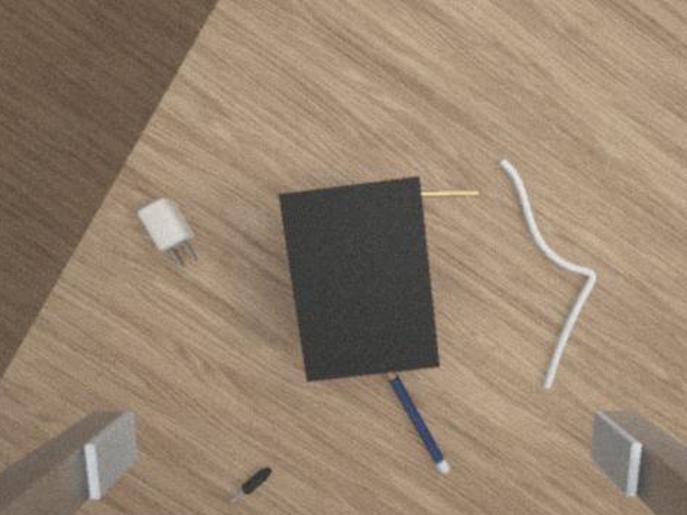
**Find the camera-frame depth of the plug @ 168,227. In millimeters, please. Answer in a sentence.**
The depth is 330 millimeters.

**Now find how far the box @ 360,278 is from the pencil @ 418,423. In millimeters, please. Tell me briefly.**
Somewhere around 162 millimeters.

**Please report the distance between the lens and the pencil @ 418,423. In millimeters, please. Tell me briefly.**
339 millimeters from the camera.

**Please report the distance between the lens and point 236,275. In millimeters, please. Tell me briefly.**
353 millimeters from the camera.

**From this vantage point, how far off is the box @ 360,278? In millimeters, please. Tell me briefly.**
About 266 millimeters from the camera.

